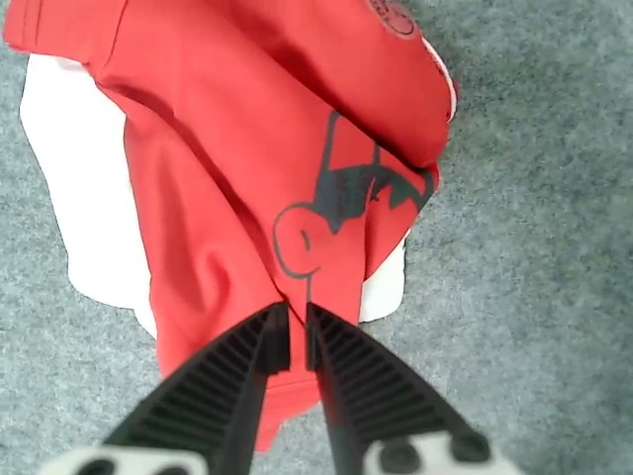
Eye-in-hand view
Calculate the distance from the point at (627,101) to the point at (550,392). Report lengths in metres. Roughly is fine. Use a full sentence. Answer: A straight line from the point at (627,101) to the point at (550,392) would be 0.15 m long.
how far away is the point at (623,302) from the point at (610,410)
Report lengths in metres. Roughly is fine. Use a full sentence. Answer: A straight line from the point at (610,410) to the point at (623,302) would be 0.06 m long.
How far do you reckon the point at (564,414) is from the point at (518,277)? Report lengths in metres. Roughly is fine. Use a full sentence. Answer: In the real scene, the point at (564,414) and the point at (518,277) are separated by 0.08 m, point to point.
